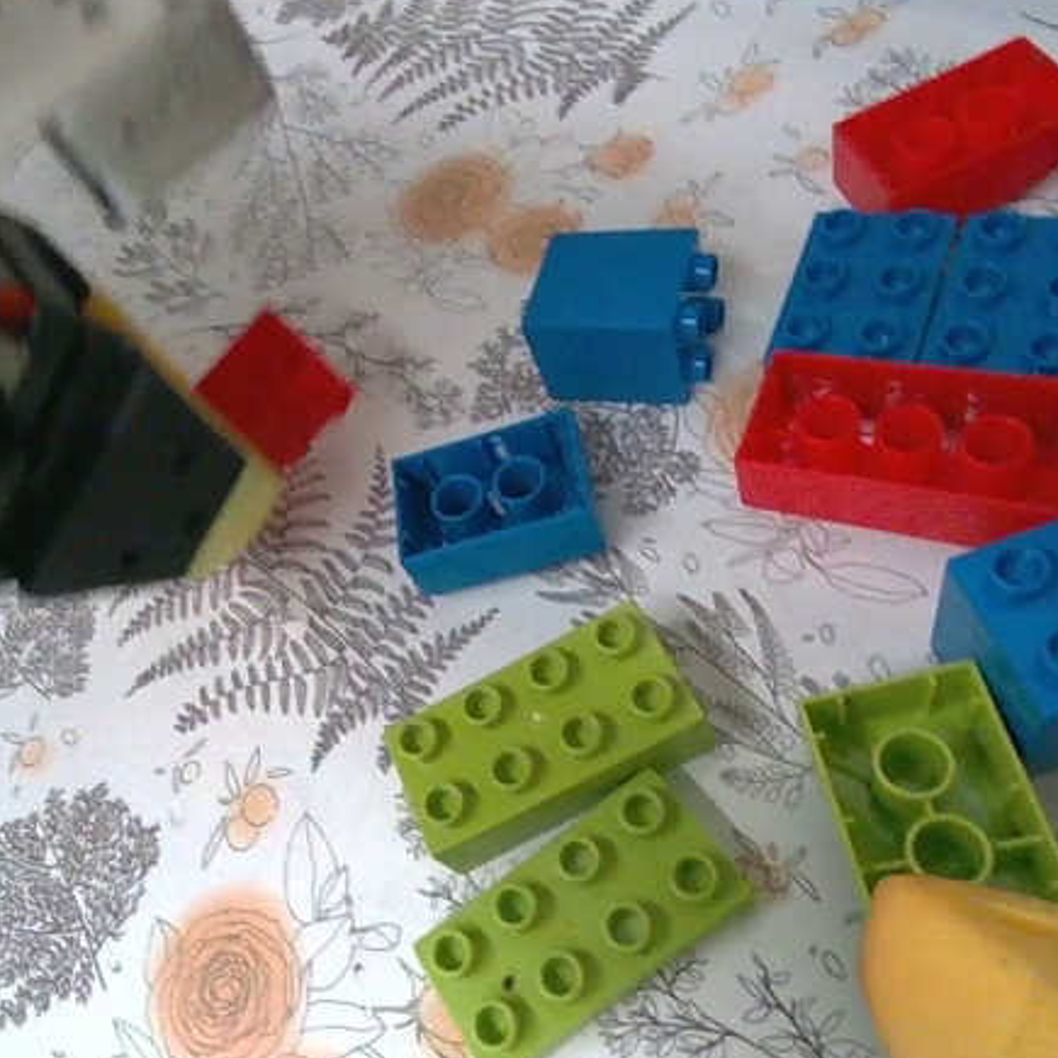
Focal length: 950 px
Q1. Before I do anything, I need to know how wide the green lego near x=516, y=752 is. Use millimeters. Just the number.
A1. 34

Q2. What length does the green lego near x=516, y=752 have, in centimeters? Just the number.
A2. 6.1

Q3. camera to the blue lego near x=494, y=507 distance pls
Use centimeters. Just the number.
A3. 24.0

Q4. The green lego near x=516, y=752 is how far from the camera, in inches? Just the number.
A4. 7.7

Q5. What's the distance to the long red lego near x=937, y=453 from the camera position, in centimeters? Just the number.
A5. 19.4

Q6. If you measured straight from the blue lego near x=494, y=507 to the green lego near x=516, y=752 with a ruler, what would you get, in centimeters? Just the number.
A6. 6.9

